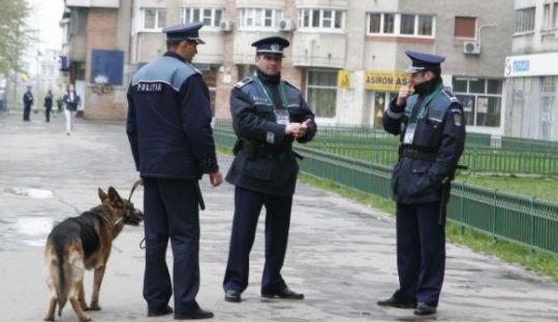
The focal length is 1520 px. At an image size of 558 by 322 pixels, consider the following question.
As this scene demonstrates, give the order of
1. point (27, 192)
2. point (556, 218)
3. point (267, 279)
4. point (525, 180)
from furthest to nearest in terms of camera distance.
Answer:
point (525, 180) > point (27, 192) > point (556, 218) > point (267, 279)

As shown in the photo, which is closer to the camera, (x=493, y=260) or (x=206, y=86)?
(x=206, y=86)

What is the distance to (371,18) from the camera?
77.7 m

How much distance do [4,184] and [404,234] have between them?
1526 cm

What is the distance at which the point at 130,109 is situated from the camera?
36.0ft

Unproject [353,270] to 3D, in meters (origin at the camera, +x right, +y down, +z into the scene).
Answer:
(0.74, 1.08, 14.92)

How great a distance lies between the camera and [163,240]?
35.8 ft

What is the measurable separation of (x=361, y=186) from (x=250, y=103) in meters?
16.6

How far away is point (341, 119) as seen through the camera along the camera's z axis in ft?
256

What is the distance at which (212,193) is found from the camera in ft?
86.4

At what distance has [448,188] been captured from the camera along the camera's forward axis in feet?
38.1

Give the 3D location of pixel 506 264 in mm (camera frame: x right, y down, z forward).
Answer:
(2502, 1140, 16676)

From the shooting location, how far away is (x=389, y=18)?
77.2 meters

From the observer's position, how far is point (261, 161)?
11867mm

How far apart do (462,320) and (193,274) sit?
2.14 m

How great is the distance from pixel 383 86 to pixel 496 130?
608 cm

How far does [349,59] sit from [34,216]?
58890mm

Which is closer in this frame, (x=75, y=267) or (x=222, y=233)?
(x=75, y=267)

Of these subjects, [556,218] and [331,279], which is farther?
[556,218]

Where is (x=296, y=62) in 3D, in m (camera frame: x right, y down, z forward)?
(0.87, -5.05, 77.68)

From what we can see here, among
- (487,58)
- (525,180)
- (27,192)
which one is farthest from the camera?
(487,58)

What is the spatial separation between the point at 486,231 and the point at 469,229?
1035mm

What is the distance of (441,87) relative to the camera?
468 inches
